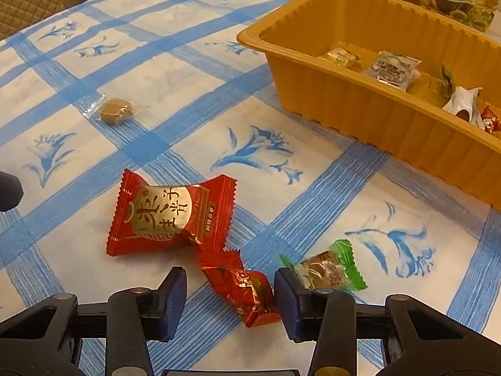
I'm wondering whether the red-wrapped candy seen at (247,291) is less wide than 9.1mm. -> No.
The red-wrapped candy seen at (247,291) — how long is it (millimetres)? Number only. -> 45
What distance is the orange tray from the camera at (millimetres)? Number only. -> 330
